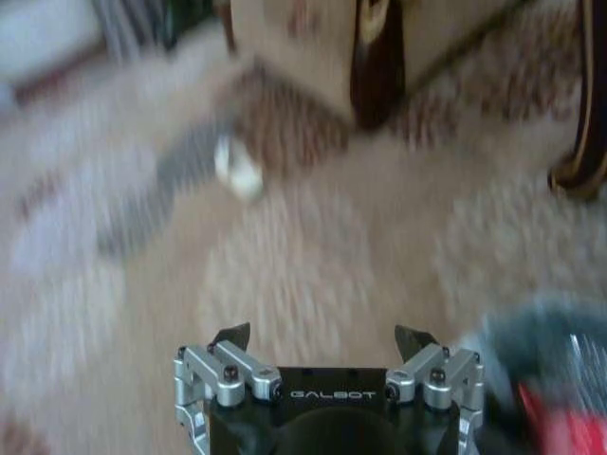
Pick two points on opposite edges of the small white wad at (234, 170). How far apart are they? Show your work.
Actual size ~ 12.9 cm
Edge pixels: (220, 180), (251, 159)
Size in pixels = sqrt((251 - 220)**2 + (180 - 159)**2) = 37 px
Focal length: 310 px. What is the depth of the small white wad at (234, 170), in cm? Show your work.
Distance = focal length * actual size / size in pixels = 310 * 12.9 / 37 = 108.1 cm
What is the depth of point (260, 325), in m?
0.731
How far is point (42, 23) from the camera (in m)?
2.107
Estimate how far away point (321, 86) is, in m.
1.022
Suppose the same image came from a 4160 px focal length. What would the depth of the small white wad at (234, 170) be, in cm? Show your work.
Distance = focal length * actual size / size in pixels = 4160 * 12.9 / 37 = 1450.4 cm
